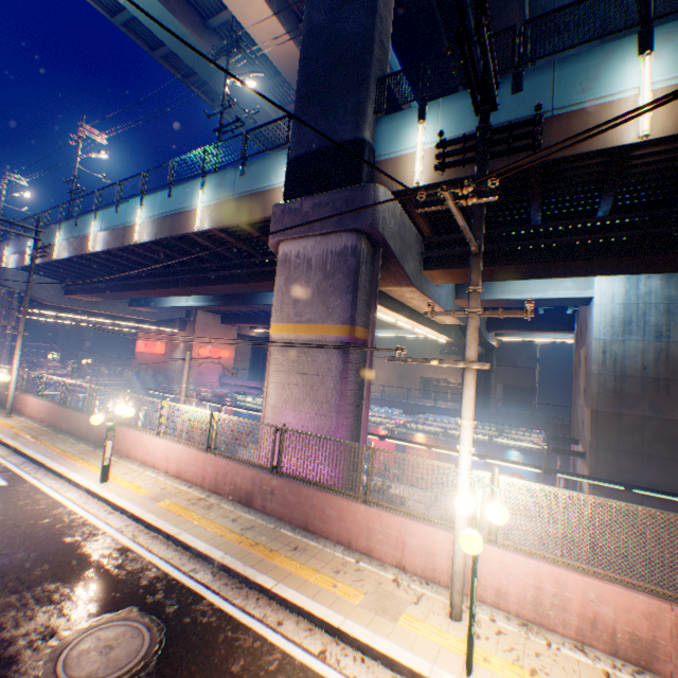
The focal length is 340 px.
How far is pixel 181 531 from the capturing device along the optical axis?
293 inches

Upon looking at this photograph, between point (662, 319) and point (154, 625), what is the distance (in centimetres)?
1847

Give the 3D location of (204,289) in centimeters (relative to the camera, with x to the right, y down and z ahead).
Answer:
(-833, -306, 2106)

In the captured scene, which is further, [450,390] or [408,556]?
[450,390]

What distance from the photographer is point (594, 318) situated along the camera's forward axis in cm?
1460

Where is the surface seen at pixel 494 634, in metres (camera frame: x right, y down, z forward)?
(2.41, 4.57, 5.25)

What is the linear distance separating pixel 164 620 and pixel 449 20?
27.8 metres

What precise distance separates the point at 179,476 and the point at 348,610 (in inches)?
278

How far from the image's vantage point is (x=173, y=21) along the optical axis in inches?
782

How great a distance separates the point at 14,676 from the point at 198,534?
11.0 feet

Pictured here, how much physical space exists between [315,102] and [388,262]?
598 cm

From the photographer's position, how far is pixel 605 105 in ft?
25.5

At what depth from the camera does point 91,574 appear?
611 centimetres

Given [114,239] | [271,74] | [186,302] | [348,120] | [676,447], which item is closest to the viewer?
[348,120]

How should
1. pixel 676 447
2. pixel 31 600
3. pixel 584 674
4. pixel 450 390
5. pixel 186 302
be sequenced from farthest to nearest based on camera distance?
pixel 450 390 > pixel 186 302 > pixel 676 447 > pixel 31 600 > pixel 584 674

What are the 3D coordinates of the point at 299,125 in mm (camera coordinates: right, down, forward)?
(-1373, -7379, 11719)

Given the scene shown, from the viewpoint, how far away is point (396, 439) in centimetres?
1683

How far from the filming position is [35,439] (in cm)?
1327

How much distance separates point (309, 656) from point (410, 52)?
92.9 feet

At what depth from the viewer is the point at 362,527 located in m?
7.18

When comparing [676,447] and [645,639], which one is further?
[676,447]

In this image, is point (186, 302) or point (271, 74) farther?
point (186, 302)

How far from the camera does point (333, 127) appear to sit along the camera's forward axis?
1093 centimetres
